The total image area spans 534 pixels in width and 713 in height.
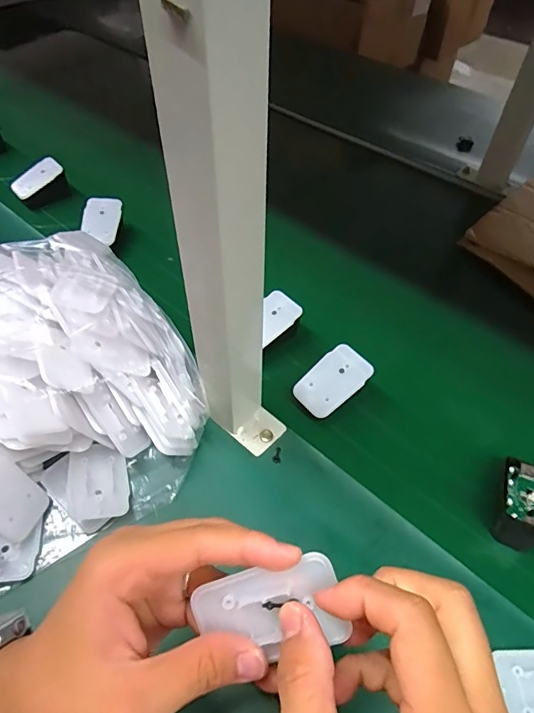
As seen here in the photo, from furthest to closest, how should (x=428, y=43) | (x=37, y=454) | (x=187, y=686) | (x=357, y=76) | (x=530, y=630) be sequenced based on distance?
(x=428, y=43), (x=357, y=76), (x=37, y=454), (x=530, y=630), (x=187, y=686)

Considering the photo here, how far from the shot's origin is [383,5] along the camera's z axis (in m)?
1.163

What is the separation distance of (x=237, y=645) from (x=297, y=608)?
32 millimetres

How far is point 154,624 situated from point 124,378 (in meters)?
0.191

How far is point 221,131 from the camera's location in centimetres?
19.6

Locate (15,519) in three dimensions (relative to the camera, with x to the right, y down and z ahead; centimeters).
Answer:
(-18.4, 11.9, 32.8)

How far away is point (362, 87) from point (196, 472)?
1146 mm

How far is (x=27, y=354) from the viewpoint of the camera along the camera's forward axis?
0.330 m

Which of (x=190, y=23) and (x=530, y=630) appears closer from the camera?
(x=190, y=23)

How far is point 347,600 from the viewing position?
0.183m

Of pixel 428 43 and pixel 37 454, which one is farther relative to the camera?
pixel 428 43

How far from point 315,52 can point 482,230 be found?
836 mm

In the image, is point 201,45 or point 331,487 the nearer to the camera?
point 201,45

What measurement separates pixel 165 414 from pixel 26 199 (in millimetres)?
430

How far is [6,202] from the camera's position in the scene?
60.5cm

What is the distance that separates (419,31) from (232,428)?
1.553m

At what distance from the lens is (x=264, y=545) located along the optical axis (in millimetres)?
196

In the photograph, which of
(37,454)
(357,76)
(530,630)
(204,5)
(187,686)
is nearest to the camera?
(204,5)

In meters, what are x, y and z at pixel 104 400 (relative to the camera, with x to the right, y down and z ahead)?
(-0.134, 0.036, 0.368)

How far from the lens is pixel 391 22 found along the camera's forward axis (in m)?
1.230

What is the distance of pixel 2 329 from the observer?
0.329 m

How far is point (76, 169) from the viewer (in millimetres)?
1220

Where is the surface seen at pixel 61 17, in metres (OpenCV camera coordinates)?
(-0.526, -0.866, 1.144)
